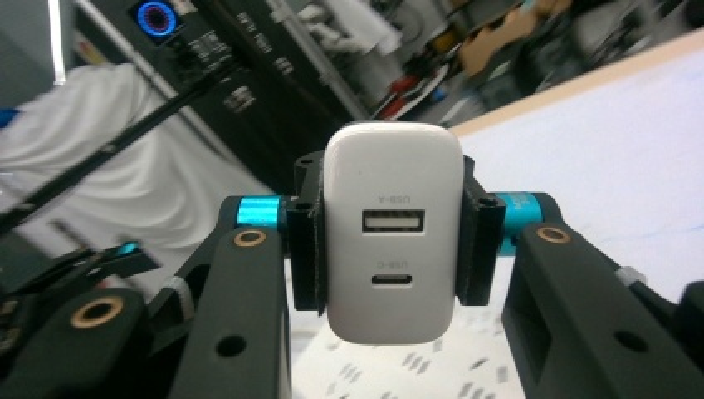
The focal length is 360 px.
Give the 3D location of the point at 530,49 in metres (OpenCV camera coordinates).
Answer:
(0.746, -0.625, 1.496)

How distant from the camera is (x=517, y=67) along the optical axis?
144.5 cm

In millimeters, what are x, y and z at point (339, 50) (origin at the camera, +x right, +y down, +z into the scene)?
(-81, -1002, 2438)

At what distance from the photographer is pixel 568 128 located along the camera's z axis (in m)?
0.33

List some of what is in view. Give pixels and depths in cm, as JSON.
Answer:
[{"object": "white USB charger", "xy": [394, 228], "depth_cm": 9.2}]

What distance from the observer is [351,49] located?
2467 mm

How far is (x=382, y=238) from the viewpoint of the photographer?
0.299 ft

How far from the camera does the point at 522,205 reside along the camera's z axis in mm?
88

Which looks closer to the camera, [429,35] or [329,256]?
[329,256]

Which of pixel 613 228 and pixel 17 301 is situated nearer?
pixel 613 228

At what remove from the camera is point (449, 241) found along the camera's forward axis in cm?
9.2

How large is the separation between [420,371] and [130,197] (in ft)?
5.74

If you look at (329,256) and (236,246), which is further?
(329,256)

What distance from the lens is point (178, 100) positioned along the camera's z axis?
1.73 m

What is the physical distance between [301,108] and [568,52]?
1.31 m

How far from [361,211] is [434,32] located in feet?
9.94

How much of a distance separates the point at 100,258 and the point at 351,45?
2.44m

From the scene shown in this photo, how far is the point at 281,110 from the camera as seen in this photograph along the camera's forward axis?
199.8cm
